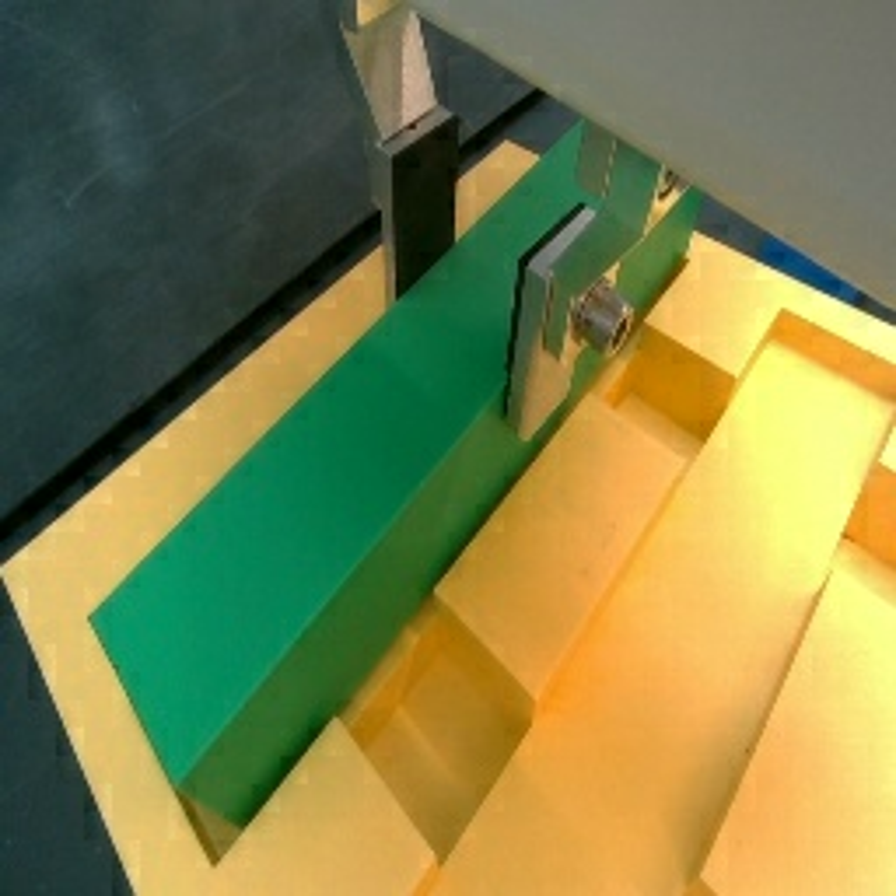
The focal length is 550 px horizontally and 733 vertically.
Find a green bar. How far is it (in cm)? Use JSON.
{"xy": [257, 621], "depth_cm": 10.2}
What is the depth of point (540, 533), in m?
0.15
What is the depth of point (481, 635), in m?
0.13
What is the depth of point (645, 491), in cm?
15.1
